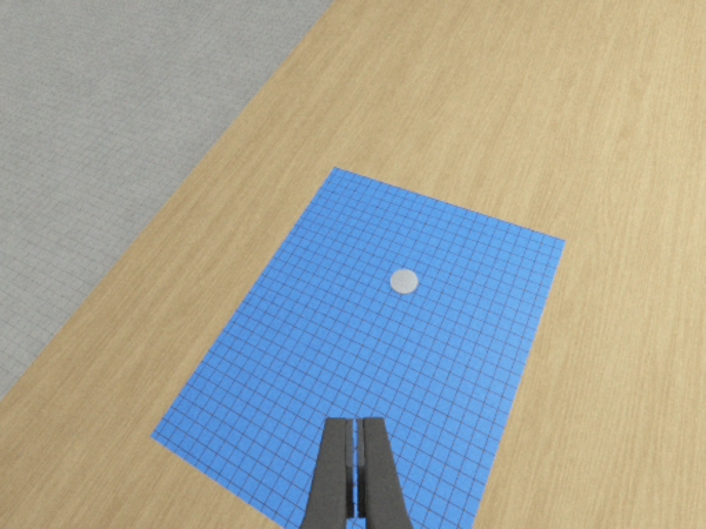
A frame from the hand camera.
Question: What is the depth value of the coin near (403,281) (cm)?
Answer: 34.4

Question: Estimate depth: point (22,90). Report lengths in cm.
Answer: 206.3

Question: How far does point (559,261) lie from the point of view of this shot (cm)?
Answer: 33.9

